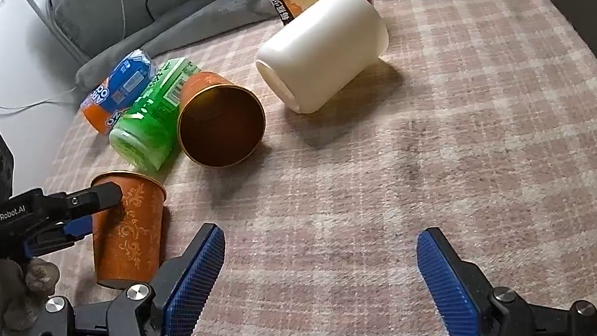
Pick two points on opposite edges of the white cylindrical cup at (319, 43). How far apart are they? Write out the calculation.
True size ≈ 6.7 cm
Opposite edges: (297, 17), (350, 80)
Size in the image = sqrt((350 - 297)^2 + (80 - 17)^2) = 82 px
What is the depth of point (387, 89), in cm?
25.8
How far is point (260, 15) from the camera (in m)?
0.40
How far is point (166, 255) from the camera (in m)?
0.23
